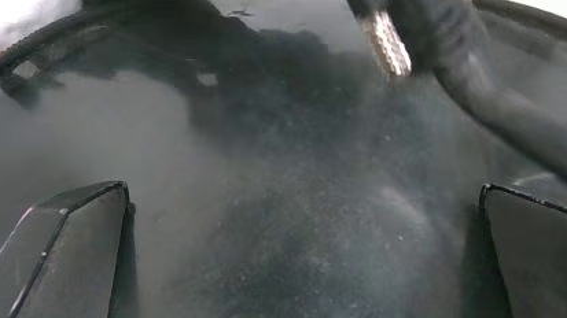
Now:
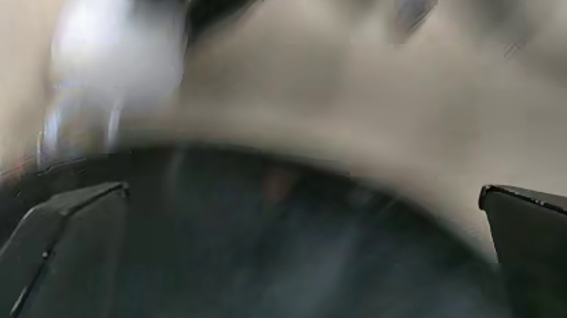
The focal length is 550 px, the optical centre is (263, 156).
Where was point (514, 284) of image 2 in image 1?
on the gripper
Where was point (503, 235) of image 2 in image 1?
on the gripper
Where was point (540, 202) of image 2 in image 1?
on the gripper
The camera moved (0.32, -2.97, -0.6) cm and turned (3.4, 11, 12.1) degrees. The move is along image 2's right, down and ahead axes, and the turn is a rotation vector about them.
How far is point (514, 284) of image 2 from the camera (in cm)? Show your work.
Same point in image 1: it moves with the camera, so can't triangulate
Estimated depth ≈ 9.3 cm
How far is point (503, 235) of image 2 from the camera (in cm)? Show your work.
Same point in image 1: it moves with the camera, so can't triangulate
Estimated depth ≈ 9.9 cm
